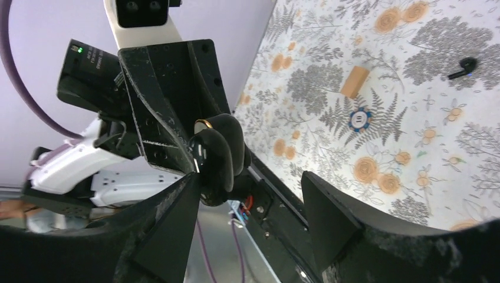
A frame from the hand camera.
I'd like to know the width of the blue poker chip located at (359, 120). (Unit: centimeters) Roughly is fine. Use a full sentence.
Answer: Measured across, the blue poker chip located at (359, 120) comes to 3 centimeters.
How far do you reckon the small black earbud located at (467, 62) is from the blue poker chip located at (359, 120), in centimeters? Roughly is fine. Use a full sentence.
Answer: The estimated distance from the blue poker chip located at (359, 120) to the small black earbud located at (467, 62) is 15 centimeters.
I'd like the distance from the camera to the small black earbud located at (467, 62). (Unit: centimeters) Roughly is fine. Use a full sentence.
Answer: The estimated depth of the small black earbud located at (467, 62) from the camera is 29 centimeters.
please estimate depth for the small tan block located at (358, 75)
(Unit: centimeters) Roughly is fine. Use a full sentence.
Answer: In this image, the depth of the small tan block located at (358, 75) is roughly 41 centimeters.
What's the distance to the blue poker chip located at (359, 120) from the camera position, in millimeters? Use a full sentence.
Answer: The depth of the blue poker chip located at (359, 120) is 404 millimeters.
